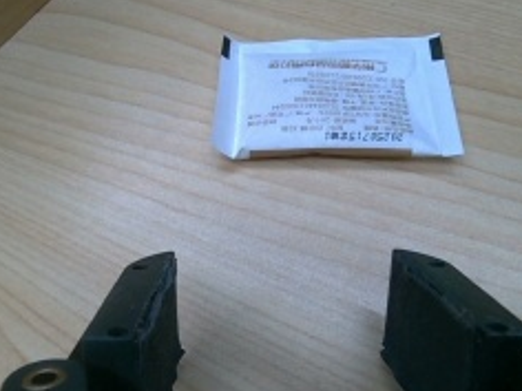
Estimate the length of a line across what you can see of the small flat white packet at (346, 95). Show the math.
Physical span ≈ 6.8 cm
Edges: (217, 97), (451, 94)
Span in the image = √((451 − 217)² + (97 − 94)²) = 234 px
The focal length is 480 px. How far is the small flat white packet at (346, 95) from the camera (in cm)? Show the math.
Depth = focal length × physical span ÷ span in the image = 480 × 6.8 ÷ 234 = 13.9 cm
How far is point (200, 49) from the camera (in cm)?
16.1
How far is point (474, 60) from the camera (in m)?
0.149
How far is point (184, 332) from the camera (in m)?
0.113
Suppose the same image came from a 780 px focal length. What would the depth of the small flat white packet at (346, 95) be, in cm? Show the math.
Depth = focal length × physical span ÷ span in the image = 780 × 6.8 ÷ 234 = 22.7 cm
